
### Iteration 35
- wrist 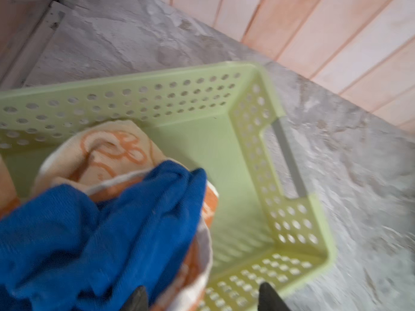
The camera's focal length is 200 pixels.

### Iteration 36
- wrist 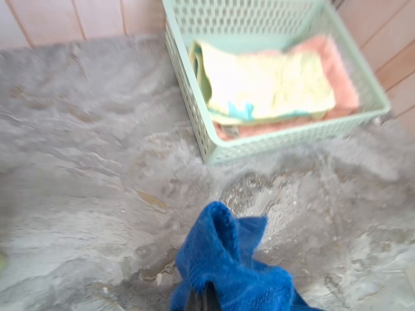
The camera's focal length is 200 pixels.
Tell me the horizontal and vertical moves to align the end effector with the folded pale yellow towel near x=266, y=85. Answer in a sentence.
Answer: In the wrist camera view, aligning the jaws with the folded pale yellow towel near x=266, y=85 takes a move of 116 millimetres to the right and 69 millimetres up.
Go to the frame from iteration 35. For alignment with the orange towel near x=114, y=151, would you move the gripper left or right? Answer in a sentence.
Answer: The orange towel near x=114, y=151 is positioned to the gripper's left.
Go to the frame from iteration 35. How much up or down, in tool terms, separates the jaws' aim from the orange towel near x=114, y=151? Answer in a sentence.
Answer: Looking through the wrist camera, the vertical separation between the gripper's forward line and the orange towel near x=114, y=151 is 27 millimetres up.
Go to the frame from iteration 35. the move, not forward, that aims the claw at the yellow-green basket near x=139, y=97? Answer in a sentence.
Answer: Aiming the tool tip at the yellow-green basket near x=139, y=97 without moving forward requires 60 millimetres to the left and 66 millimetres up.
